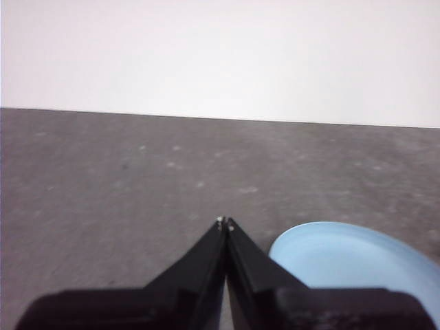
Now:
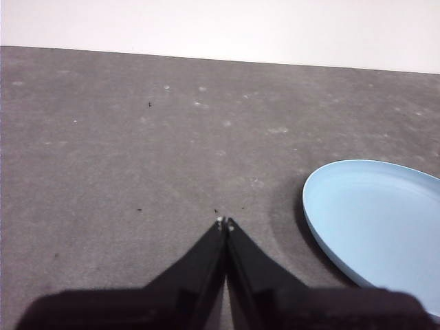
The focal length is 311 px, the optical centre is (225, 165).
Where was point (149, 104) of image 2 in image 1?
[124, 167]
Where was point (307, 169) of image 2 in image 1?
[275, 230]
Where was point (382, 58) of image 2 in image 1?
[342, 114]
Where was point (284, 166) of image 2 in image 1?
[254, 227]
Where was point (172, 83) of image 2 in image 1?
[146, 143]
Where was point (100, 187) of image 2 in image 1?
[73, 260]
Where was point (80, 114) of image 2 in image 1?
[56, 180]
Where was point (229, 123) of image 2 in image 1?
[201, 184]
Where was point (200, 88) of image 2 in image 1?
[174, 147]
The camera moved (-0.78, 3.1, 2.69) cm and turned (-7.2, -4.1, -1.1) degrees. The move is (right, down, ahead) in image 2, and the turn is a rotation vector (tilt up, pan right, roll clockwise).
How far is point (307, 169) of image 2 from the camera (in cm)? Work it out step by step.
In image 1: (275, 230)
Lens distortion: small
Without the rotation = (275, 230) rotated by (7.2, 4.1, 1.1) degrees = (296, 192)
Disparity in y = 192 − 169 = 23 px
Pixels from centre = 192 − 165 = 27 px
Depth = (focal length × move down − pixels from centre × move ahead) / disparity = (311 × 3.1 − 27 × 2.69) / 23 = (964.1 − 72.63) / 23 = 891.47 / 23 = 38.8 cm
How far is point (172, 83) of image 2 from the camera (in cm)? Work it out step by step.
In image 1: (146, 143)
Lens distortion: small
Without the rotation = (146, 143) rotated by (7.2, 4.1, 1.1) degrees = (169, 102)
Disparity in y = 102 − 83 = 19 px
Pixels from centre = 102 − 165 = -63 px
Depth = (focal length × move down − pixels from centre × move ahead) / disparity = (311 × 3.1 − (-63) × 2.69) / 19 = (964.1 − (-169.47)) / 19 = 1133.57 / 19 = 59.7 cm
